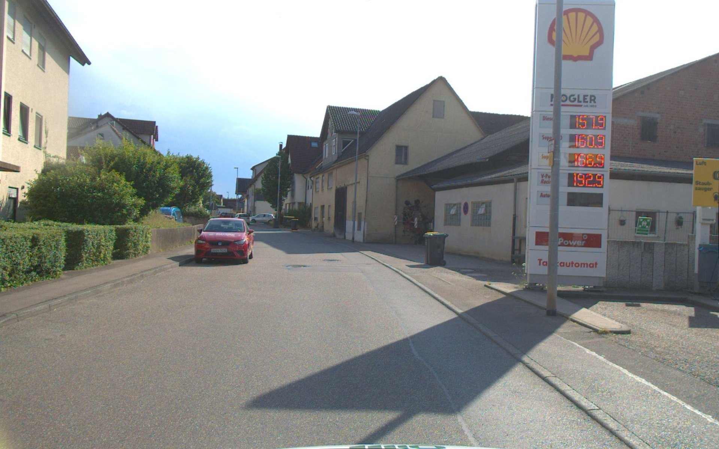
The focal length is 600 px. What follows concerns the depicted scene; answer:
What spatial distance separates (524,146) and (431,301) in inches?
907

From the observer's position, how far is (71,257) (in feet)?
47.5

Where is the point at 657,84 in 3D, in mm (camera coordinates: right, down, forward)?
(14823, -6636, 30706)

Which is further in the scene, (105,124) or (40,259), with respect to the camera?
(105,124)

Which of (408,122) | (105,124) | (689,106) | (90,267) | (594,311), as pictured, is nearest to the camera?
(594,311)

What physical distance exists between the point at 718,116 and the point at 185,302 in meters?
30.9

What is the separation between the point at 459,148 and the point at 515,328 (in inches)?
1358

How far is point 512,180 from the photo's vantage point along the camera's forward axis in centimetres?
2321

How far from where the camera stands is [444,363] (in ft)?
21.3

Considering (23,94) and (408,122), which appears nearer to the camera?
(23,94)

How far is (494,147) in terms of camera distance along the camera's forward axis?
30.7m

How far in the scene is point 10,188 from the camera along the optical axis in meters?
18.8

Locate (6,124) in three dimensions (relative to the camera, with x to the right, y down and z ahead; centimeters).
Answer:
(-1100, -282, 1853)

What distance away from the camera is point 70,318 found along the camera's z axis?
9.09 m

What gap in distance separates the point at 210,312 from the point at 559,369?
5761 millimetres

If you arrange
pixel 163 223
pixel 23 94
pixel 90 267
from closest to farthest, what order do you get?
pixel 90 267 < pixel 23 94 < pixel 163 223

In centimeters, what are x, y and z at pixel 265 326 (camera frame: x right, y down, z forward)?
(-142, 142, 858)

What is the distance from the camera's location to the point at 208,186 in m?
53.6

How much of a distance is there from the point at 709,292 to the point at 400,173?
28.5 meters

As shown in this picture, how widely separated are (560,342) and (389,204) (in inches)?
1313

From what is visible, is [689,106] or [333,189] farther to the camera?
[333,189]

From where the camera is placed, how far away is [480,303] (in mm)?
10795

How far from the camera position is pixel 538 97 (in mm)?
13315
